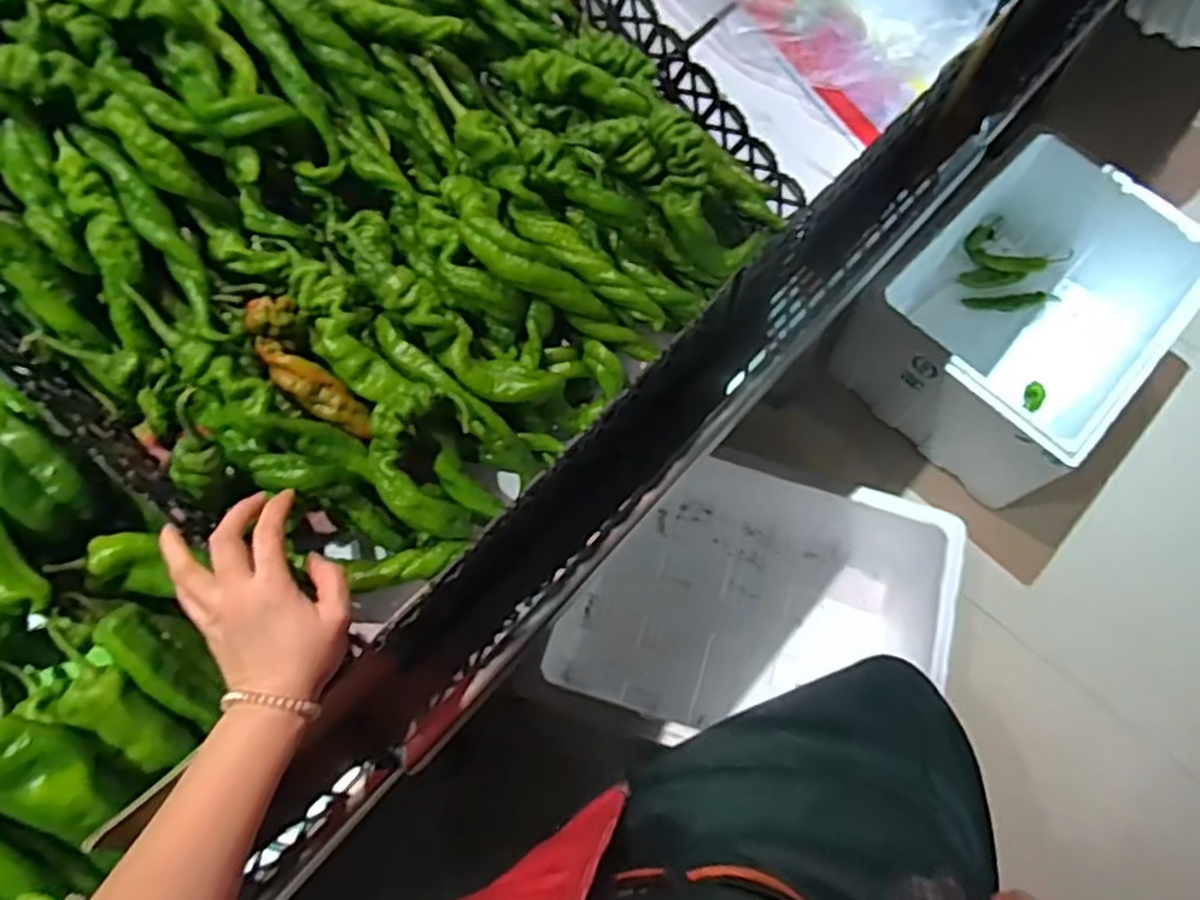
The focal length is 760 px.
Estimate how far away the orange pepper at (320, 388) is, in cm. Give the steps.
Edge pixels: (255, 340), (372, 435)
Real span ≈ 11.1 cm
Apparent span = sqrt((372 - 255)^2 + (435 - 340)^2) = 151 px
Depth = focal length * real span / apparent span = 760 * 11.1 / 151 = 55.9 cm
